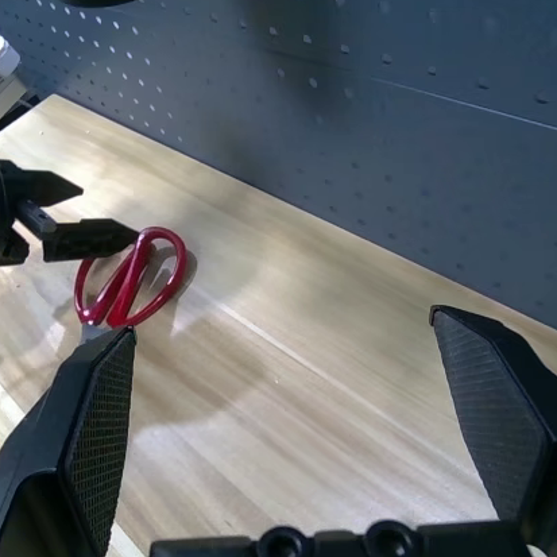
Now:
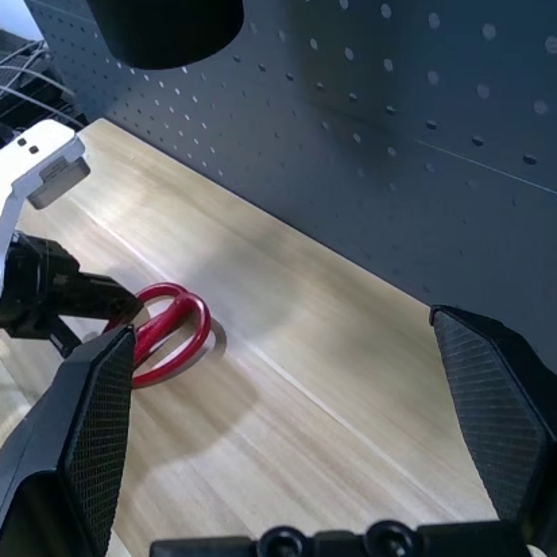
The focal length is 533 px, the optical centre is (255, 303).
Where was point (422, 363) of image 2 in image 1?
[392, 308]
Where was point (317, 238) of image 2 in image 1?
[281, 196]
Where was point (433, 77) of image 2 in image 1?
[385, 6]
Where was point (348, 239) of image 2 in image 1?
[312, 193]
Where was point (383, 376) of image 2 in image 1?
[355, 324]
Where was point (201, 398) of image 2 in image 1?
[174, 360]
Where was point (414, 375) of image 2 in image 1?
[385, 321]
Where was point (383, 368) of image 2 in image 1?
[354, 317]
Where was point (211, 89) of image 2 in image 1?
[163, 49]
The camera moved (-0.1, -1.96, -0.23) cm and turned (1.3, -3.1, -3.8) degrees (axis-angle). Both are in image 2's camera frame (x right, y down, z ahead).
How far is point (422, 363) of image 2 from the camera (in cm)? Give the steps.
Same point in image 1: (392, 308)
Lens distortion: small
With the camera's turn undone = (392, 308) rotated by (-1.3, 3.1, 3.8) degrees = (422, 330)
Shift in y = 330 - 363 = -33 px
Pixels from centre = 330 - 303 = 27 px
Depth = (focal length · move down - pixels from centre · move ahead) / shift = (533 · (-1.96) - 27 · (-0.23)) / (-33) = (-1044.68 - (-6.21)) / (-33) = -1038.47 / (-33) = 31.5 cm
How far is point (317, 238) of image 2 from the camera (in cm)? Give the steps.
Same point in image 1: (281, 196)
Lens distortion: small
With the camera's turn undone = (281, 196) rotated by (-1.3, 3.1, 3.8) degrees = (316, 211)
Shift in y = 211 - 238 = -27 px
Pixels from centre = 211 - 303 = -92 px
Depth = (focal length · move down - pixels from centre · move ahead) / shift = (533 · (-1.96) - (-92) · (-0.23)) / (-27) = (-1044.68 - 21.16) / (-27) = -1065.84 / (-27) = 39.5 cm
